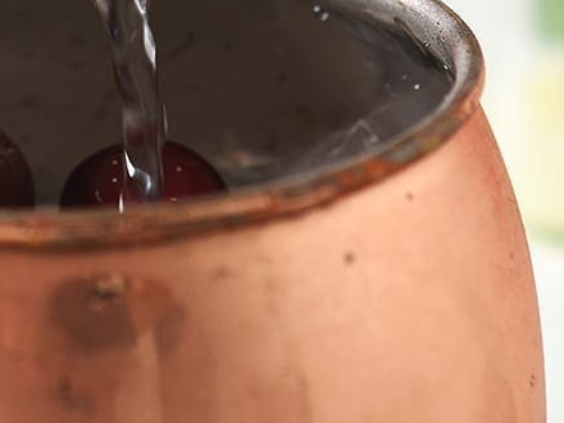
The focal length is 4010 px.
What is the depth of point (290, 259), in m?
0.347
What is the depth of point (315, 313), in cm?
34.8
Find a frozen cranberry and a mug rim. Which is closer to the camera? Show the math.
Frozen cranberry: at (114, 178), depth ≈ 40.4 cm
Mug rim: at (60, 222), depth ≈ 34.0 cm
Compare the depths: 34.0 < 40.4
Closer to the camera: mug rim
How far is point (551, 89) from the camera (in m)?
0.608
